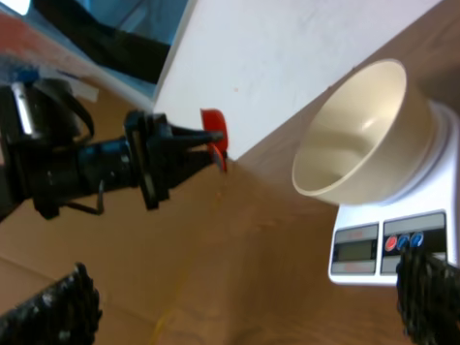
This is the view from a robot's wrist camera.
Robot self-check: advance 30 centimeters in gripper direction; still short of the scale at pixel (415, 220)? (Y/N)
Answer: N
Test item: indicate whether the scale is located left or right of the gripper.
Answer: right
